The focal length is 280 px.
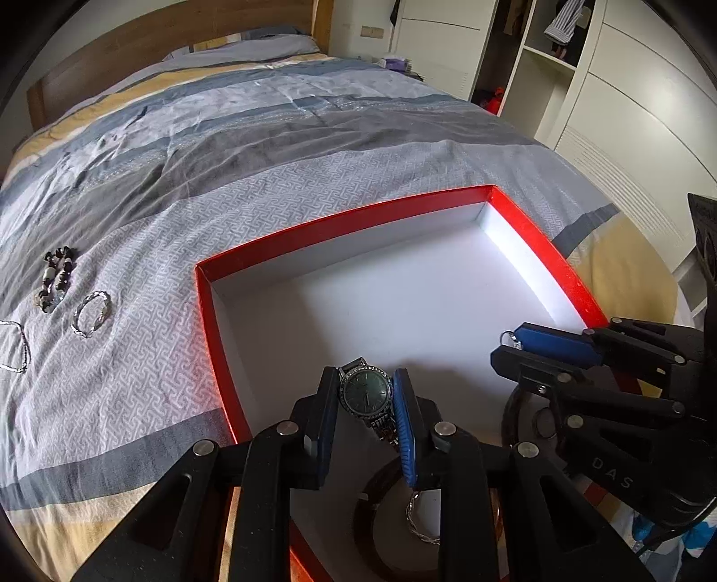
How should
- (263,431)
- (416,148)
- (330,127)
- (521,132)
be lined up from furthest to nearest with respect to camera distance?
1. (521,132)
2. (330,127)
3. (416,148)
4. (263,431)

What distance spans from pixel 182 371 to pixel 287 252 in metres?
0.085

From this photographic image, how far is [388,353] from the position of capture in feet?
0.465

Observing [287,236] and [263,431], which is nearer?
[263,431]

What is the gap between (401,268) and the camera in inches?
6.69

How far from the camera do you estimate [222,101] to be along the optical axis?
385mm

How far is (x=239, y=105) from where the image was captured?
361mm

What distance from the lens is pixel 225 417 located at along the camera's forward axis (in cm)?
11.0

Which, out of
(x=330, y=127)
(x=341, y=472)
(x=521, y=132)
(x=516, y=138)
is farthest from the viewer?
(x=521, y=132)

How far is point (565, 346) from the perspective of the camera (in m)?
0.122

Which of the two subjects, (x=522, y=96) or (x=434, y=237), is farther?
(x=522, y=96)

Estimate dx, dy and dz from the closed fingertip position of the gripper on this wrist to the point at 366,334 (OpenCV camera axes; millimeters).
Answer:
(1, -19, 15)

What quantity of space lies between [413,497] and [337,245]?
0.453 feet

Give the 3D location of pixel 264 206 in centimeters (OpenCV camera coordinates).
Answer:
(-7.6, -7.6, 19.2)

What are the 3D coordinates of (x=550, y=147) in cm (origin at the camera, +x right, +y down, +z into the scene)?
(82.0, -69.6, 86.3)

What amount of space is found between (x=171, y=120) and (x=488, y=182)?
54.9cm

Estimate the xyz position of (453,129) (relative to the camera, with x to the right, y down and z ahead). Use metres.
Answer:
(0.138, -0.274, 0.350)

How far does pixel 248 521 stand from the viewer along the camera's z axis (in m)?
0.043

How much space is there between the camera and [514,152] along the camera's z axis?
1.107 ft

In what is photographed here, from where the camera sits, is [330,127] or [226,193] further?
[330,127]

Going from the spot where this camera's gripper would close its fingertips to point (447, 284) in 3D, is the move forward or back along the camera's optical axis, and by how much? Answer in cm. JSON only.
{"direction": "forward", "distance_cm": 3.9}

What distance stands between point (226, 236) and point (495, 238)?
0.201 metres

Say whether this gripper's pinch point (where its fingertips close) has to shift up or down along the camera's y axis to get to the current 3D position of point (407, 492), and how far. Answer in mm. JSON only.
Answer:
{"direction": "down", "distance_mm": 52}

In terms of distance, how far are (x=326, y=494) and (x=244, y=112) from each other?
0.495 meters

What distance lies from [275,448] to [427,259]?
0.479 feet

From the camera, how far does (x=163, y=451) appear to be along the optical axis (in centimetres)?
9.3

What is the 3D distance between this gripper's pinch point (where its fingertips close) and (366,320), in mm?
33
